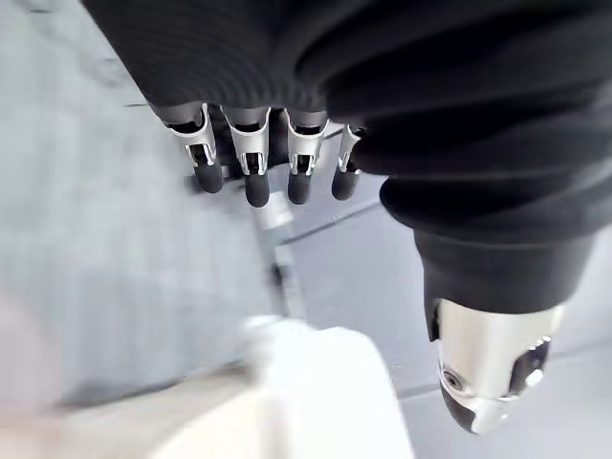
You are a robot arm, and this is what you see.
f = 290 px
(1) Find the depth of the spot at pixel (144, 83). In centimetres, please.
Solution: 7.7 cm
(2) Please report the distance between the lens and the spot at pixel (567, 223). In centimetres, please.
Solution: 4.8 cm
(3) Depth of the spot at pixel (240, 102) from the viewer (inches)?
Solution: 3.5 in
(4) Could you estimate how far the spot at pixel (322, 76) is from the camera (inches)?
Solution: 2.4 in
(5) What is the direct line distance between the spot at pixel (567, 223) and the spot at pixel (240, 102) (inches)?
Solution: 3.3 in
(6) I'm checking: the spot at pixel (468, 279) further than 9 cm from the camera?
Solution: No
